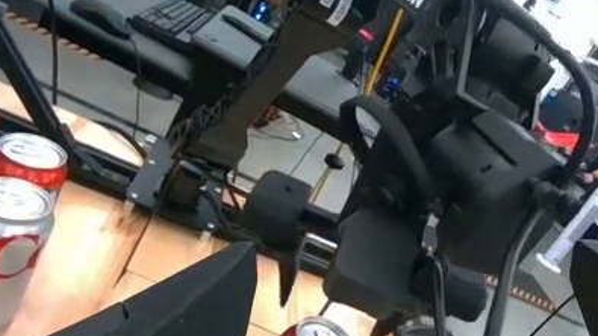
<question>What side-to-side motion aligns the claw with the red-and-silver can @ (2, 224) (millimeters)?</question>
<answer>left 289</answer>
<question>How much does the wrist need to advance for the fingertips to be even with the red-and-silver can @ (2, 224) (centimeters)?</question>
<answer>23.0</answer>
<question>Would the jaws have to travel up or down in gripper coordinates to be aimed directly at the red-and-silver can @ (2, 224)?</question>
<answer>down</answer>
